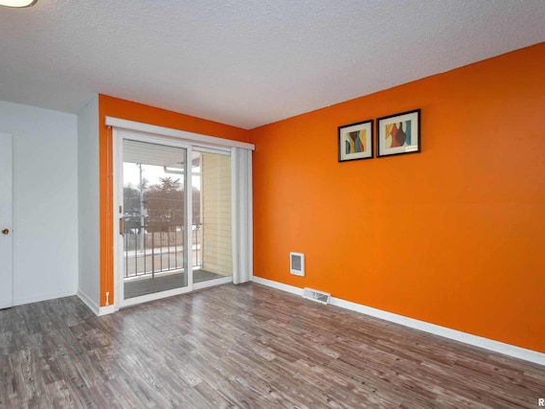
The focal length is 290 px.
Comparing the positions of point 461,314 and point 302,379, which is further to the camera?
point 461,314

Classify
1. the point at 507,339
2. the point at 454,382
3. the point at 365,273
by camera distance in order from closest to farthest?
the point at 454,382 → the point at 507,339 → the point at 365,273

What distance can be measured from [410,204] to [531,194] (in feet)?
3.03

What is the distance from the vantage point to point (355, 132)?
3.43m

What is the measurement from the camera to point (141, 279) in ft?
12.4

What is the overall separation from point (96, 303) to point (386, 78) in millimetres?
4062

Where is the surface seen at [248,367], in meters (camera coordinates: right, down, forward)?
(-0.19, 1.27, 2.22)

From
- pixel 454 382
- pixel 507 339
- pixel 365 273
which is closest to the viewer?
pixel 454 382

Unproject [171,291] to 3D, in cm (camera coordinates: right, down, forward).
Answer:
(-139, 120, 389)

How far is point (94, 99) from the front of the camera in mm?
3344

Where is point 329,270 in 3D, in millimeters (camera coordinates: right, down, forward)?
(727, 857, 3727)

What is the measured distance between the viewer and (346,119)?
3.54 metres

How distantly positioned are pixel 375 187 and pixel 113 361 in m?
3.04

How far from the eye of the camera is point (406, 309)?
3044 mm

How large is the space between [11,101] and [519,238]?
563 cm

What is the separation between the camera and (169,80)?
291 cm

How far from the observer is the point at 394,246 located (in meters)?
3.13

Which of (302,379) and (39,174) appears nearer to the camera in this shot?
(302,379)

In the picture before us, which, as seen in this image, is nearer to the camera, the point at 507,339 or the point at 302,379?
the point at 302,379

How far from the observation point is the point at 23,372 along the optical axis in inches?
82.7

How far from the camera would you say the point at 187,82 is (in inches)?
117

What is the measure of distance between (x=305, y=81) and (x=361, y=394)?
2.77 m

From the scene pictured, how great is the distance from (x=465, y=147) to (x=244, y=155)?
3.03 m
